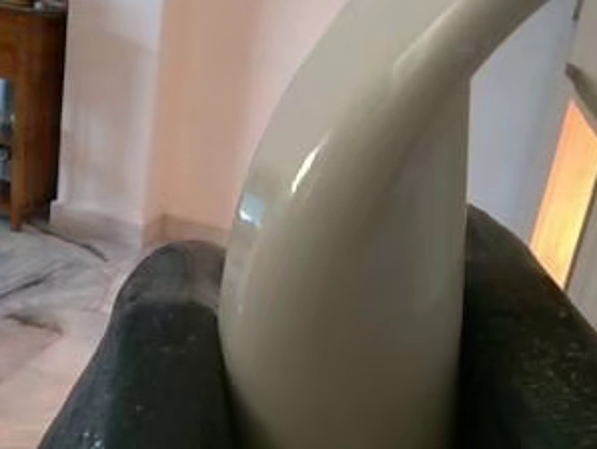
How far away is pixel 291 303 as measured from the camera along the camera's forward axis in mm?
63

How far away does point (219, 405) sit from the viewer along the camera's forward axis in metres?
0.064

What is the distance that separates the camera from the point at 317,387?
64mm

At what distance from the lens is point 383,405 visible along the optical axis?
0.065m
